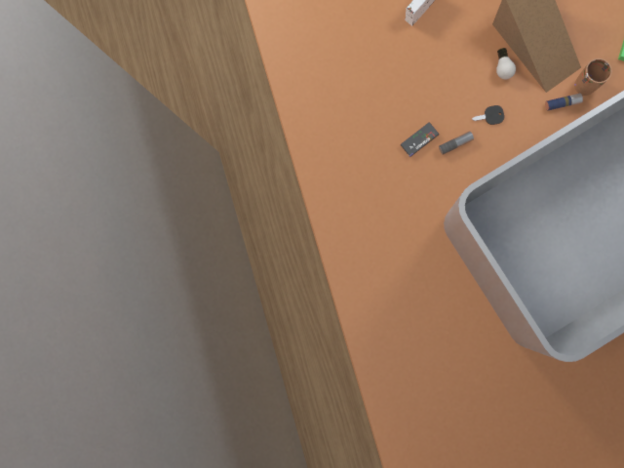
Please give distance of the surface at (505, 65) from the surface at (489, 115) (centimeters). 7.2 cm
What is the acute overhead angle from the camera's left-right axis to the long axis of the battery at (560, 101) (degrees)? 12 deg
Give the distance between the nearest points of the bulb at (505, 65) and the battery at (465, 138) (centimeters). 9.0 cm
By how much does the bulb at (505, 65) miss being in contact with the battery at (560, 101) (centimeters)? 6.0 cm
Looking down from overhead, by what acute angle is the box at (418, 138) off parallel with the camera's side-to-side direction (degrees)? 37 deg
